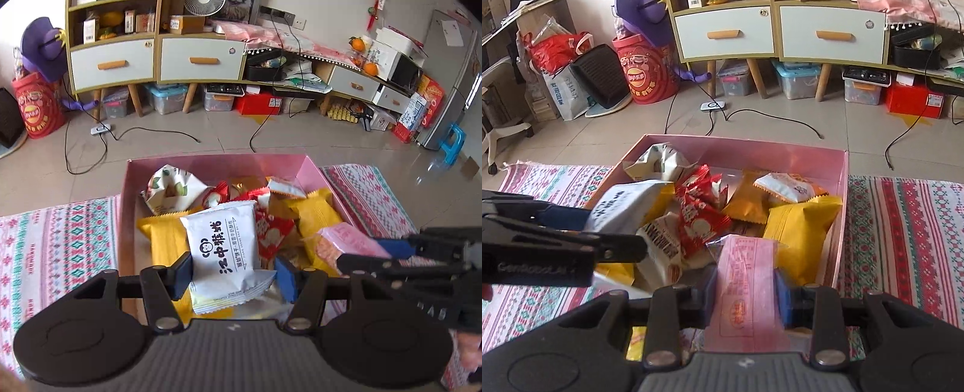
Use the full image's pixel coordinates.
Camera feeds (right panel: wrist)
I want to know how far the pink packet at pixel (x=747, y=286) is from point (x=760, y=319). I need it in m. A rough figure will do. 0.02 meters
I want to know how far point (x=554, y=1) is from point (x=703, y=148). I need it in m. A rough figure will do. 1.60 meters
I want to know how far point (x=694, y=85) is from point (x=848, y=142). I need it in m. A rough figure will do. 0.77 meters
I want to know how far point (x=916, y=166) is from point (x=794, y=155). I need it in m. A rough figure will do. 0.67 meters
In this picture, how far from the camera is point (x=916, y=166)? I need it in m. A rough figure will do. 0.73 meters
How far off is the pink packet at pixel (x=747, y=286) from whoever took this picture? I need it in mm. 127 millimeters
